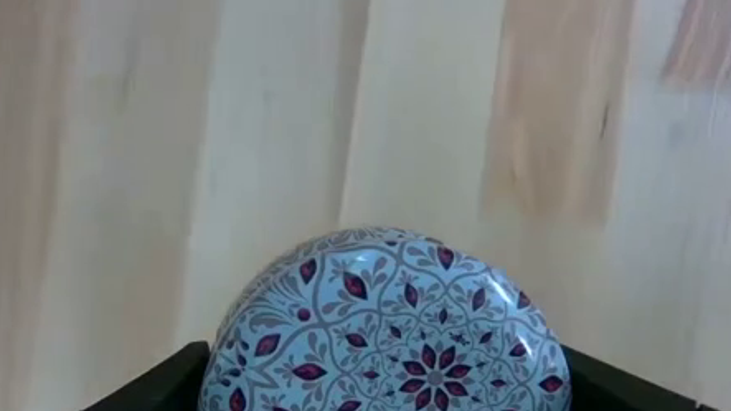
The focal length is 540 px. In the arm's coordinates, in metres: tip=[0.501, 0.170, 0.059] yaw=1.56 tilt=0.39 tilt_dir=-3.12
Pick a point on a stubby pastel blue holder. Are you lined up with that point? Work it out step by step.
Stubby pastel blue holder: at (383, 410)
Where the gripper would land: (385, 371)
Offset right in the image ~ -0.003 m
Offset up in the image ~ -0.002 m
Image right, in the arm's axes = (cos(yaw), sin(yaw)) = (cos(1.56), sin(1.56)) = (0.011, 1.000)
Image up, in the arm's axes = (-sin(yaw), cos(yaw)) = (-1.000, 0.011)
Move = offset right * image right + offset up * image up = -0.003 * (0.011, 1.000) + (-0.002) * (-1.000, 0.011) = (0.002, -0.003) m
Target = tip + move = (0.501, 0.170) + (0.002, -0.003) = (0.503, 0.167) m
Distance to move = sqrt(0.002**2 + (-0.003)**2) = 0.004 m
Lined up (within 0.02 m)? 0.004 < 0.02, so yes
